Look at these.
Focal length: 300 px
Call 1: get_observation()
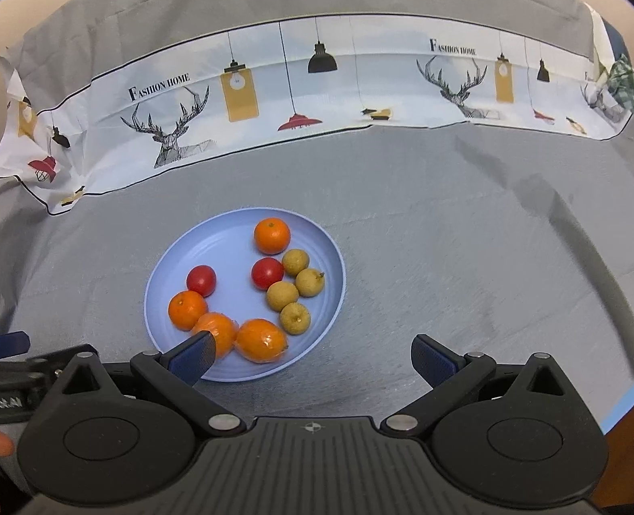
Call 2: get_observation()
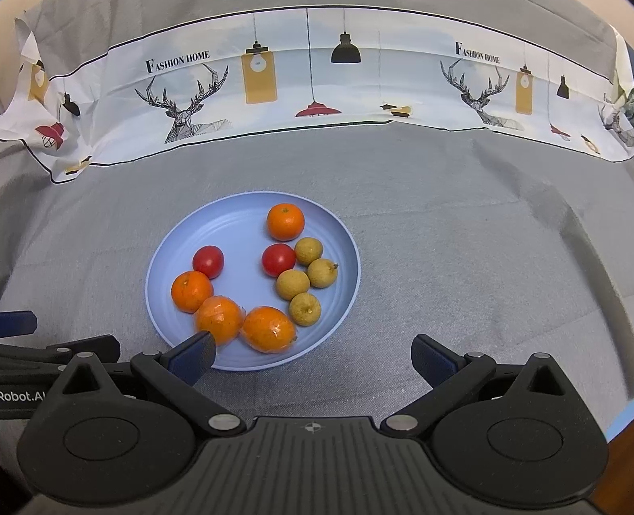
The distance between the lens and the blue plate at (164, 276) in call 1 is 11.8 in.
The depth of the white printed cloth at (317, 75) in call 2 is 20.4 in.
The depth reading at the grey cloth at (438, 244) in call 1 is 12.7 in.
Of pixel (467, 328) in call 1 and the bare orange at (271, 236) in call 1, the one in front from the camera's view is pixel (467, 328) in call 1.
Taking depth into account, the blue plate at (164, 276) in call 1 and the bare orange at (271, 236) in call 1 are 5.0 in apart.
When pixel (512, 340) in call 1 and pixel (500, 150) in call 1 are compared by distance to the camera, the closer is pixel (512, 340) in call 1.
